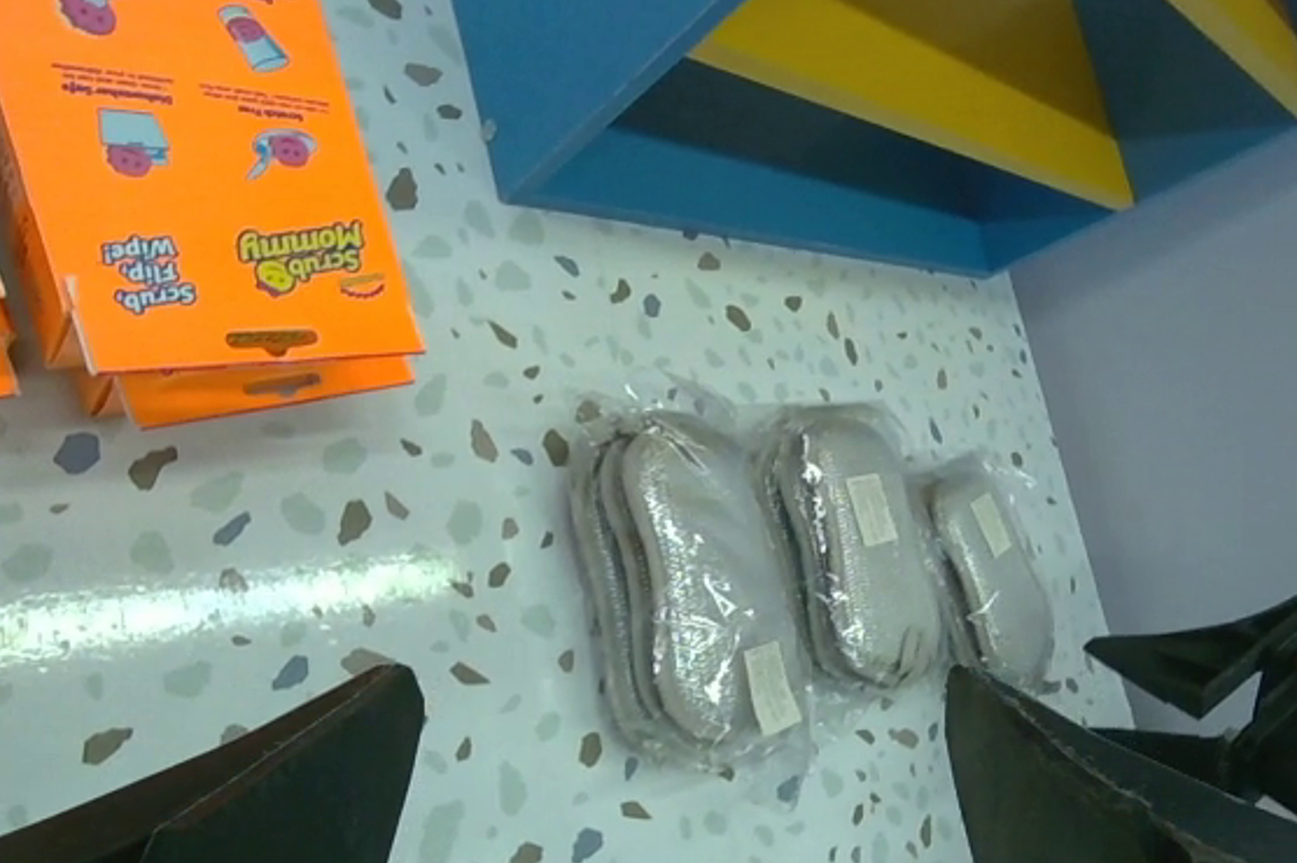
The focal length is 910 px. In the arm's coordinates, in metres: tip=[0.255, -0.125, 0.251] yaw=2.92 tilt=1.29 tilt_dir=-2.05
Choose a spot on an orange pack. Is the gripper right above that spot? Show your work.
Orange pack: at (192, 204)
Going straight down, the gripper lands at: (241, 772)
Gap right in the image ≈ -0.064 m
Gap up in the image ≈ 0.156 m
Image right, in the arm's axes = (cos(yaw), sin(yaw)) = (cos(2.92), sin(2.92)) = (-0.976, 0.220)
Image up, in the arm's axes = (-sin(yaw), cos(yaw)) = (-0.220, -0.976)
Move = gap right × image right + gap up × image up = -0.064 × (-0.976, 0.220) + 0.156 × (-0.220, -0.976) = (0.028, -0.166) m
New position = tip + move = (0.255, -0.125) + (0.028, -0.166) = (0.283, -0.291) m
Length of the move = √(0.028² + (-0.166)²) = 0.168 m
Lined up (within 0.02 m)? 0.168 ≥ 0.02, so no
